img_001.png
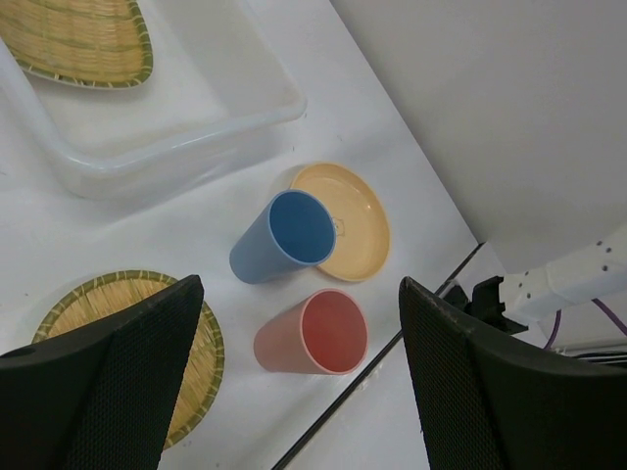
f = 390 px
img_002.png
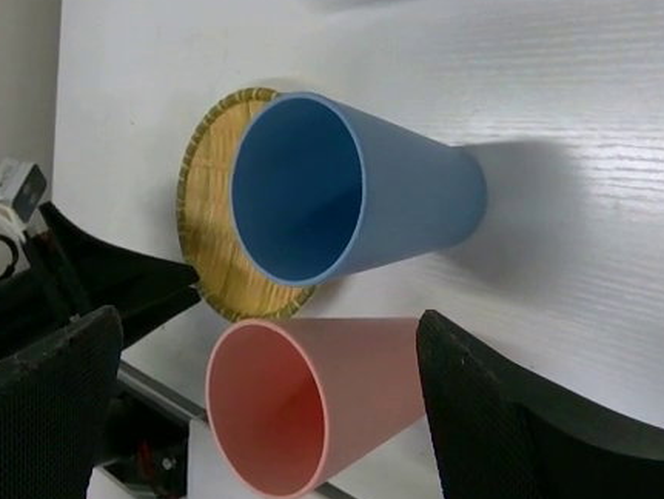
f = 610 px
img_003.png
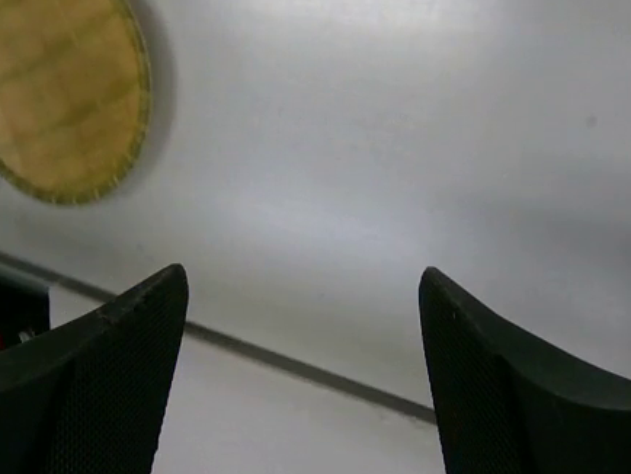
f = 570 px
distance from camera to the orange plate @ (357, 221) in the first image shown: 65 cm
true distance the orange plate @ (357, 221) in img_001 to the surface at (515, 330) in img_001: 29 cm
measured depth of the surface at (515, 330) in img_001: 56 cm
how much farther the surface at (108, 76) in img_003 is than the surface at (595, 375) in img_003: 30 cm
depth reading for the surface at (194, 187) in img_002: 51 cm
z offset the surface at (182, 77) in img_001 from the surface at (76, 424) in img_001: 48 cm
